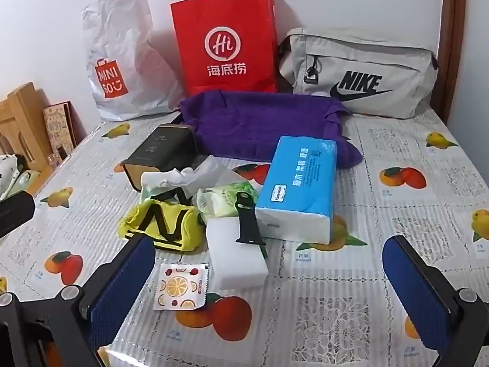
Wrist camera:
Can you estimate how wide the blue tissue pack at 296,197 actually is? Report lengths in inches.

3.4in

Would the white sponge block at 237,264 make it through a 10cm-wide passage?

Yes.

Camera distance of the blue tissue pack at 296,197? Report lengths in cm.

The depth is 31.0cm.

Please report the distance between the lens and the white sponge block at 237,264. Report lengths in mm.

Roughly 262mm from the viewpoint.

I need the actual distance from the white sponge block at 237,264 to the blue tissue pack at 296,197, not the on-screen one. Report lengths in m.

Just about 0.103m.

